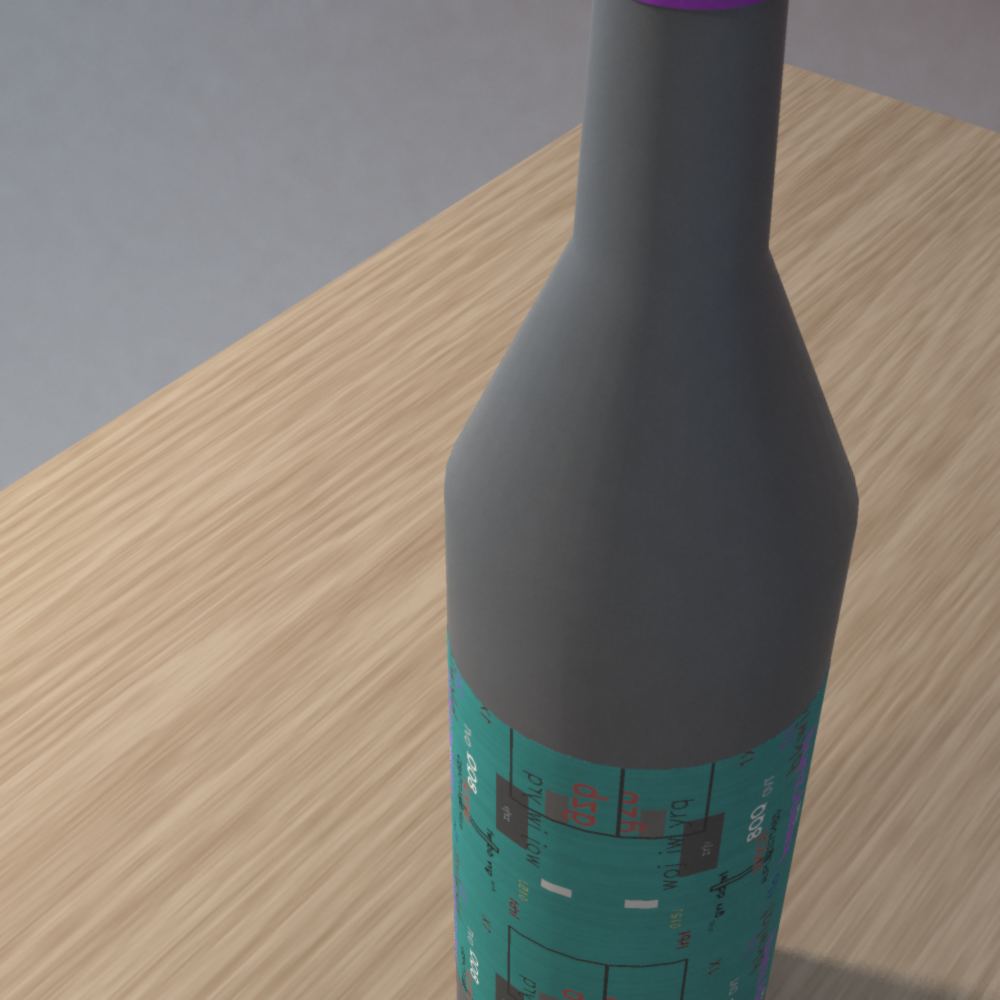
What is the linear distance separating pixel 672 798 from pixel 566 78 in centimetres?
270.2

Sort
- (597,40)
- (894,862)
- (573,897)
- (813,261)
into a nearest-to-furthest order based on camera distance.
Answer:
(597,40) < (573,897) < (894,862) < (813,261)

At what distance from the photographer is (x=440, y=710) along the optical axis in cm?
50.6

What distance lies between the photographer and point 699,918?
32.9cm

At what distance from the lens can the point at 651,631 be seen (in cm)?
27.3

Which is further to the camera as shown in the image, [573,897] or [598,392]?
[573,897]

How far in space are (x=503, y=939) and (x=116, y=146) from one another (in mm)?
2518

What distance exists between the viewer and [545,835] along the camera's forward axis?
316mm

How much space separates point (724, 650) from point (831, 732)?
0.236 metres

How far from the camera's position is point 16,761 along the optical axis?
490mm

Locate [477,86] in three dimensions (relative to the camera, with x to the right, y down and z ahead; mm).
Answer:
(-39, -723, 2857)

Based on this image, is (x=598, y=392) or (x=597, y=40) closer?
(x=597, y=40)

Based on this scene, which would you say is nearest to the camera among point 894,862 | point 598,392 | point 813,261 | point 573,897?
point 598,392

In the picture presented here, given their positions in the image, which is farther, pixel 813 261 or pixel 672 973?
pixel 813 261

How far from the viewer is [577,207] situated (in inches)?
10.27

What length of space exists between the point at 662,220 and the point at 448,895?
0.853 feet

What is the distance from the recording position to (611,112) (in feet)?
0.793

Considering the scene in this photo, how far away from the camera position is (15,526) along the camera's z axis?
0.570m

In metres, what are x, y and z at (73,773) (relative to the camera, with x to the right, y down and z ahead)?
(-0.127, 0.081, 0.487)

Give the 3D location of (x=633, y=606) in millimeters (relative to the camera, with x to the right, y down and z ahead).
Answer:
(22, 18, 271)

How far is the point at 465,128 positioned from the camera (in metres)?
2.741

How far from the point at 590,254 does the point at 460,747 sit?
0.115 meters

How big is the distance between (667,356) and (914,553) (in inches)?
12.88
